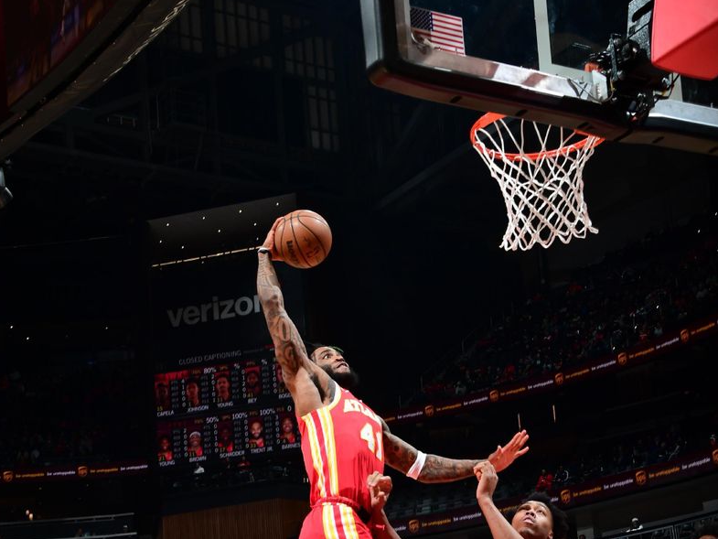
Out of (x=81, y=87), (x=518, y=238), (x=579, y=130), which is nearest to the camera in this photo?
(x=81, y=87)

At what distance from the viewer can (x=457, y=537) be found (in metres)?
20.5

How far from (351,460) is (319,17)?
16.7m

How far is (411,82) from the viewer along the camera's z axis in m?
4.84

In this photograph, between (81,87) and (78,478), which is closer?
(81,87)

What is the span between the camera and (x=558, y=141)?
10234 millimetres

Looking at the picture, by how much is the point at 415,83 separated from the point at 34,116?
1655 mm

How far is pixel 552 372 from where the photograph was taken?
63.7ft

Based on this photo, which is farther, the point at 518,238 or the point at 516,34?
the point at 518,238

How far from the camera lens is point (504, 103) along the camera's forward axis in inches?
203

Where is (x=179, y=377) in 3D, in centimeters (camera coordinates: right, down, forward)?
(-305, 183, 1894)

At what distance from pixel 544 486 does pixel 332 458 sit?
14.6 metres

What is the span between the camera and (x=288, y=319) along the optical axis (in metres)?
5.16

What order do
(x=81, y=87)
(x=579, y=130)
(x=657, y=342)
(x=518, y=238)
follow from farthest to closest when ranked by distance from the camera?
1. (x=657, y=342)
2. (x=518, y=238)
3. (x=579, y=130)
4. (x=81, y=87)

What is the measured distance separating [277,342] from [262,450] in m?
13.7

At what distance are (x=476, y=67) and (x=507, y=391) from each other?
1527 centimetres

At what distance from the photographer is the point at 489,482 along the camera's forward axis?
434 cm

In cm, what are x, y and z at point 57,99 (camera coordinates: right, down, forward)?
(-126, -71, 465)

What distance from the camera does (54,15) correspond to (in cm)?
434

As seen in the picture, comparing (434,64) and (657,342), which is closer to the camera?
(434,64)

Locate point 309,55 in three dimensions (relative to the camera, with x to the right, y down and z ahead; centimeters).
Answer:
(-91, -396, 2060)

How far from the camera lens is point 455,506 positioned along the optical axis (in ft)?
64.7

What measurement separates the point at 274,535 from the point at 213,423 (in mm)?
2118
